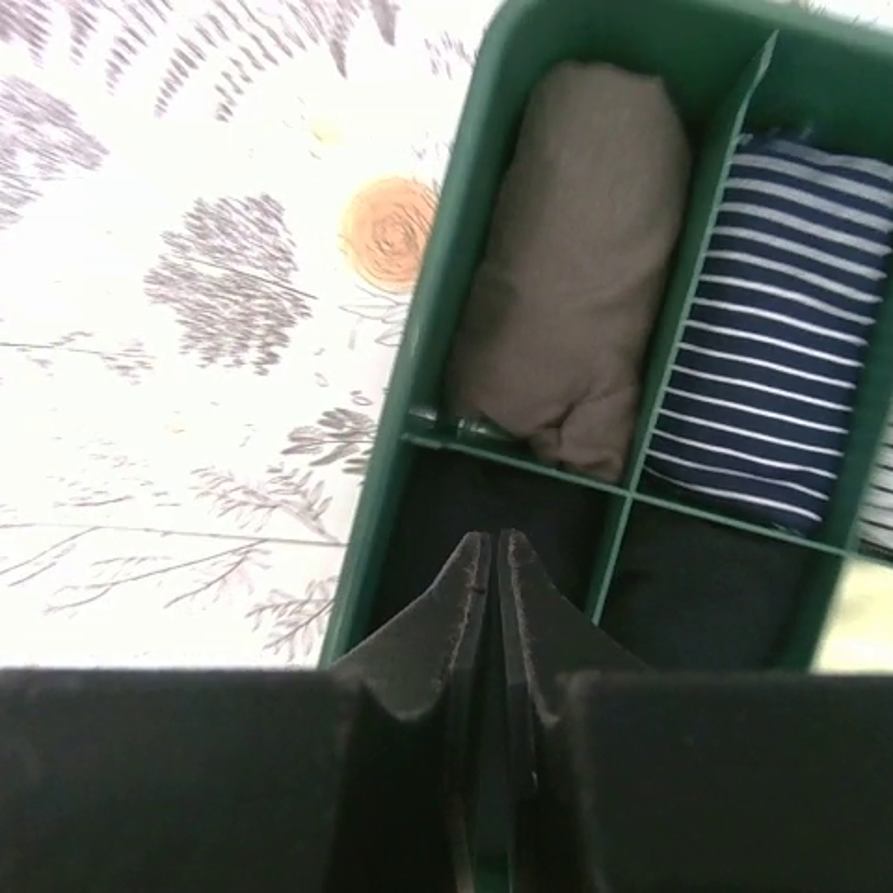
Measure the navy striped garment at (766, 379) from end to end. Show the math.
True span ≈ 9.7 cm
Opposite edges: (729, 505), (832, 155)
Span in the image = √((832 - 729)² + (505 - 155)²) = 365 px
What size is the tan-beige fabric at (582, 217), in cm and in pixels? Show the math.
True span ≈ 10.2 cm
Opposite edges: (530, 444), (617, 69)
Span in the image = √((617 - 530)² + (444 - 69)²) = 385 px
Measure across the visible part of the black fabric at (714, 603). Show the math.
True span ≈ 5.0 cm
Opposite edges: (615, 576), (787, 623)
Span in the image = √((787 - 615)² + (623 - 576)²) = 178 px
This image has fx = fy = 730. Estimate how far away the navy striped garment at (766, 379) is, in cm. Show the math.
Depth = focal length · true span / span in the image = 730 · 9.7 / 365 = 19.4 cm
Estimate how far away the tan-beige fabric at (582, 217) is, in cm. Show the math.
Depth = focal length · true span / span in the image = 730 · 10.2 / 385 = 19.3 cm
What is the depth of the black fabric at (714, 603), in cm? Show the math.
Depth = focal length · true span / span in the image = 730 · 5.0 / 178 = 20.5 cm
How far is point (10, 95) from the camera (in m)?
0.250
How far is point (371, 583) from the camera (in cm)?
18.5
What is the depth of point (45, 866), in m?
0.030
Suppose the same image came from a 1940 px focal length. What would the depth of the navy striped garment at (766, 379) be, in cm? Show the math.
Depth = focal length · true span / span in the image = 1940 · 9.7 / 365 = 51.6 cm
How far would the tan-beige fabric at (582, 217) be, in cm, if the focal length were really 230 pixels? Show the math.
Depth = focal length · true span / span in the image = 230 · 10.2 / 385 = 6.1 cm
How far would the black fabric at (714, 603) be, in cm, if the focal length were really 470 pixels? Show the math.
Depth = focal length · true span / span in the image = 470 · 5.0 / 178 = 13.2 cm
